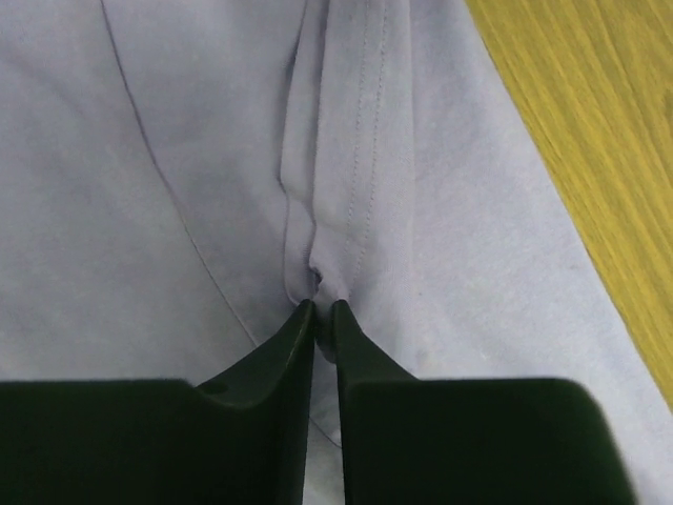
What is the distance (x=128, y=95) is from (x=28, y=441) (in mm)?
140

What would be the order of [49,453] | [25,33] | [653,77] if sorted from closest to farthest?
[49,453] < [25,33] < [653,77]

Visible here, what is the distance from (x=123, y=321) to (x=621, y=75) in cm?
23.1

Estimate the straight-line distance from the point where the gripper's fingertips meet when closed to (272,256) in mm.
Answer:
27

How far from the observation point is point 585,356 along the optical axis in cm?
18.2

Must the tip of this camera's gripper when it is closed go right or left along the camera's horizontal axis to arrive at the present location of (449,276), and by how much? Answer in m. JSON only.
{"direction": "right", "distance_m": 0.050}

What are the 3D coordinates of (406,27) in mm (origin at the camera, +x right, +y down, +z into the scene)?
(26, -86, 157)

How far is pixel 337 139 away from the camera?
0.155m

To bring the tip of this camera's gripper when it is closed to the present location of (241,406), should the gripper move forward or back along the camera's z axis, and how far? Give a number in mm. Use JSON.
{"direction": "back", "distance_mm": 95}

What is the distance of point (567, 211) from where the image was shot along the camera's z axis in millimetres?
177

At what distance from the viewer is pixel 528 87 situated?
175 millimetres

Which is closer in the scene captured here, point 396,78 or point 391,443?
point 391,443

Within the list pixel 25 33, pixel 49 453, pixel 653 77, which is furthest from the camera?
pixel 653 77

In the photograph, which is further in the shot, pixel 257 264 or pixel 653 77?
pixel 653 77

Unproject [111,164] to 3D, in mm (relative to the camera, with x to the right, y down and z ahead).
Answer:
(-78, -31, 142)

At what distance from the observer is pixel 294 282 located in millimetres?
154

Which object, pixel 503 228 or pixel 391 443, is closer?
pixel 391 443

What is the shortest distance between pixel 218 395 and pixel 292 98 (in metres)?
0.116

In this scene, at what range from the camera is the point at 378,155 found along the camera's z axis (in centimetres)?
15.9

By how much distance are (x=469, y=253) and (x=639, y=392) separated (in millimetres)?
108

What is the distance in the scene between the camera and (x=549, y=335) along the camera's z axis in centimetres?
17.8

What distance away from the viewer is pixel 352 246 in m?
0.158

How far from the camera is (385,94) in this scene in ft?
0.521

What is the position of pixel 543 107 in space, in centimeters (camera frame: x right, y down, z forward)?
(8.8, -6.4, 17.7)

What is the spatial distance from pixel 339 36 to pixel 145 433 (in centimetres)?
15.4

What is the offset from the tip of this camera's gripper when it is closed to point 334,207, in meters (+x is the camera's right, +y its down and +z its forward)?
(0.004, -0.037, 0.007)

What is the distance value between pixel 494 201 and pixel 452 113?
0.040 meters
